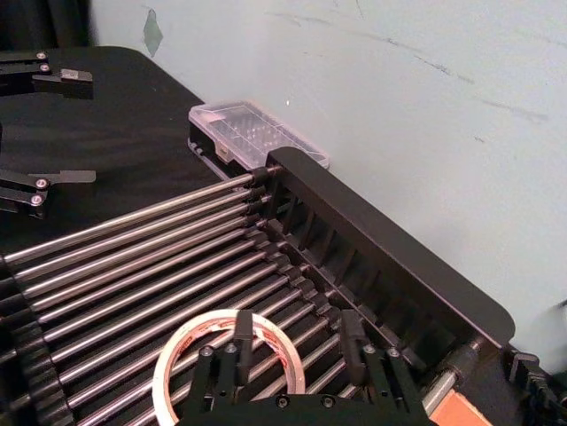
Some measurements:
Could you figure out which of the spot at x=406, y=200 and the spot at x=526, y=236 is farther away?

spot at x=406, y=200

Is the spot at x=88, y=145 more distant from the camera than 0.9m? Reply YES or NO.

NO

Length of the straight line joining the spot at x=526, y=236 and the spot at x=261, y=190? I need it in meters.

0.212

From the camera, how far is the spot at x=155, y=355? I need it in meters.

0.229

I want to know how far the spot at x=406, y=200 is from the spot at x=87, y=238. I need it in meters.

0.268

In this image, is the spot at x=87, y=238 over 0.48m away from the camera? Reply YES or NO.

NO

